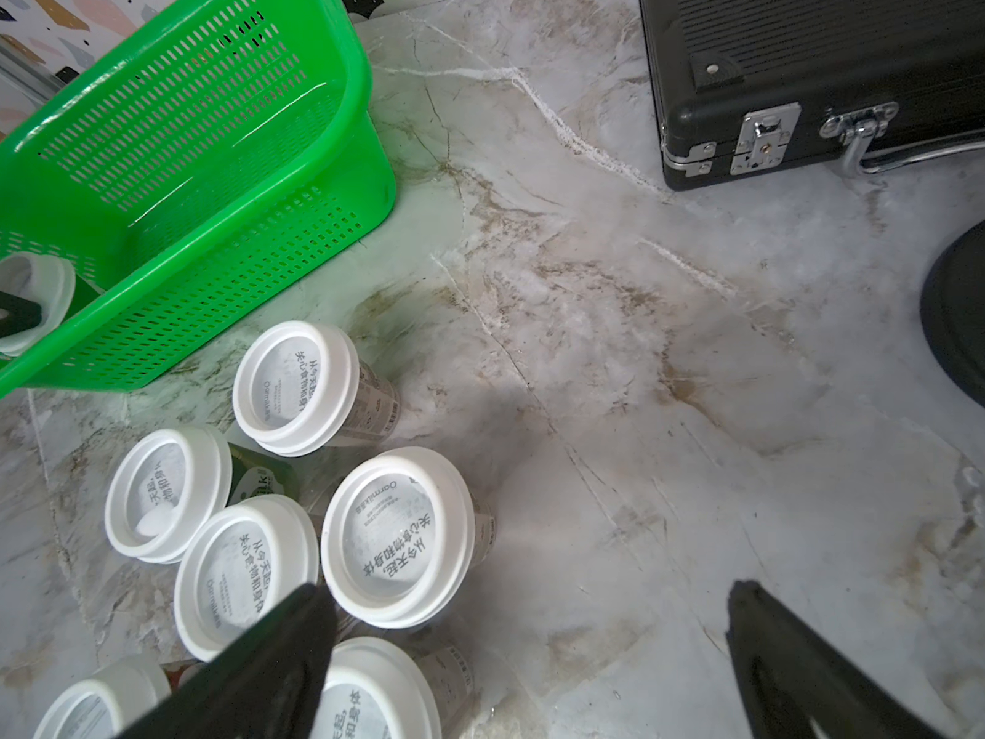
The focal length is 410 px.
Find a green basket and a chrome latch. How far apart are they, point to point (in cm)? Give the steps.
Green basket: at (201, 170), depth ≈ 42.5 cm
Chrome latch: at (767, 129), depth ≈ 22.5 cm
Difference across the image ≈ 47.2 cm
Depth difference = 42.5 - 22.5 = 20.0 cm
Total distance = √(difference across the image² + depth difference²) = √(47.2² + 20.0²) = 51.3 cm
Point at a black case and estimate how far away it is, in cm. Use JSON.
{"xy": [878, 85], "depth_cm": 20.6}
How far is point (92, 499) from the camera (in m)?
0.345
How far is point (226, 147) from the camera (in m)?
0.422
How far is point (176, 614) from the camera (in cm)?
19.7
